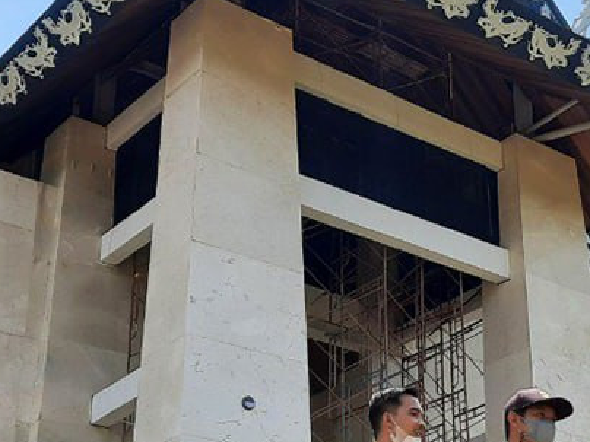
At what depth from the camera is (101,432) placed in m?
13.2

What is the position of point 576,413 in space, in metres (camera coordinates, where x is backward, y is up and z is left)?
(-12.76, -2.04, -2.98)

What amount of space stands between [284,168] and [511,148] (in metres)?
3.68

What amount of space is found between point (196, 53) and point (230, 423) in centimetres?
387

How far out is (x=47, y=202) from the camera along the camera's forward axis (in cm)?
1448

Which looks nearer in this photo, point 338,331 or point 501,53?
point 501,53

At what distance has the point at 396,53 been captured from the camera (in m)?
14.8

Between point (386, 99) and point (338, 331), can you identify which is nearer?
point (386, 99)

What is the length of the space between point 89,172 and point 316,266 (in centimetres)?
376

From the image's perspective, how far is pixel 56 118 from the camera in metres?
14.9

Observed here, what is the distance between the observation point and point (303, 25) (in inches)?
565

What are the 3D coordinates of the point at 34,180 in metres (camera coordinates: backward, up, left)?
(-14.87, 0.46, 3.02)

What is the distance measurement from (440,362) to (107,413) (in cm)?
442

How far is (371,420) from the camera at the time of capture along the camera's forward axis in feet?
17.4

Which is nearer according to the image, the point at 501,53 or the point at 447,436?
the point at 501,53

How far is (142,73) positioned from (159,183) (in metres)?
2.88

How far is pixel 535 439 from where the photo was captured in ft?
16.5

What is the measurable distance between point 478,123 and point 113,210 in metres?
4.56

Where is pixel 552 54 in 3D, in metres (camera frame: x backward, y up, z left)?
(-13.06, 1.78, -2.74)

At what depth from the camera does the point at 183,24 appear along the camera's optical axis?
42.6ft

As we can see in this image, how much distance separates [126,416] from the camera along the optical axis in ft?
42.3
